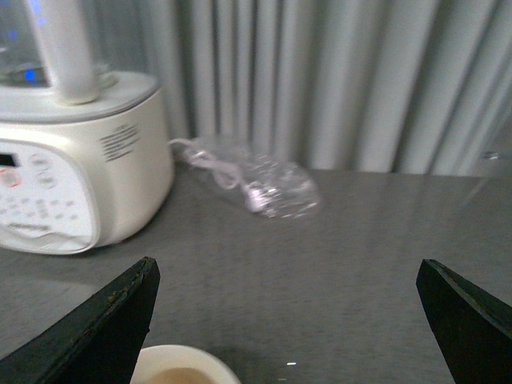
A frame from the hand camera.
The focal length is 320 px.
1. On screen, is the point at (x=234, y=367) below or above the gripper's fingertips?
below
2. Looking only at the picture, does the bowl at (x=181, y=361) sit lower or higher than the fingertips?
lower
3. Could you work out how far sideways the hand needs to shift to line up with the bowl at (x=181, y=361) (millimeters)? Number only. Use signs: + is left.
+62
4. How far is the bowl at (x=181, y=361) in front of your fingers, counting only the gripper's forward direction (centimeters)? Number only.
6.1
